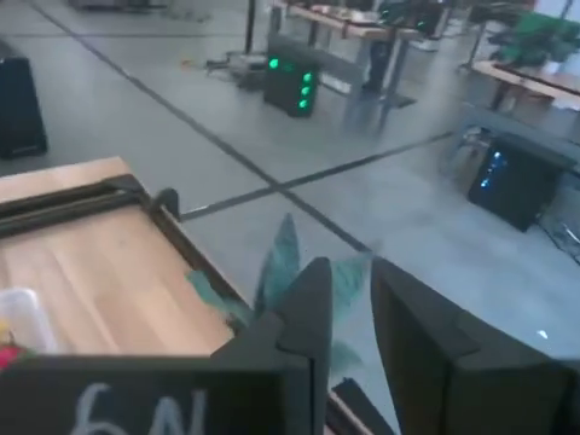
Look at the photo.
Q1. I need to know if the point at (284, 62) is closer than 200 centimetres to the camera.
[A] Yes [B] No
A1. B

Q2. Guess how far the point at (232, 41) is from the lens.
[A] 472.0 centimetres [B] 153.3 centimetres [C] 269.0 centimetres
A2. A

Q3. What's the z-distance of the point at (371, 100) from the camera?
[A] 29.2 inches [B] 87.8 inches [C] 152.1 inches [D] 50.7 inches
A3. C

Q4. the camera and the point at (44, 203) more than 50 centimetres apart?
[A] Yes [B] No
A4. A

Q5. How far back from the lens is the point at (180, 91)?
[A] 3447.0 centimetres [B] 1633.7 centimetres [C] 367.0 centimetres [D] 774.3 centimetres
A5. C

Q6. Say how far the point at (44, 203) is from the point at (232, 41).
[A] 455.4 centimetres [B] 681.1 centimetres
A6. A

